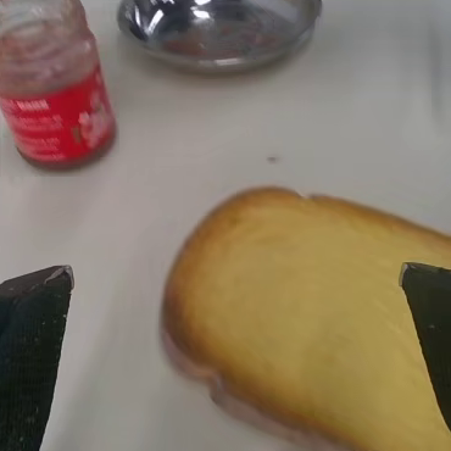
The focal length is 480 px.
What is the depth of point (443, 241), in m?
0.196
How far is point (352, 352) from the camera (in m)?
0.167
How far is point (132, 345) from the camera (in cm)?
19.5
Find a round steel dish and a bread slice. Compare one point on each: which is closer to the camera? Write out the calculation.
Round steel dish: at (204, 16), depth ≈ 36.1 cm
Bread slice: at (285, 301), depth ≈ 18.1 cm
Compare the depths: 18.1 < 36.1
Answer: bread slice
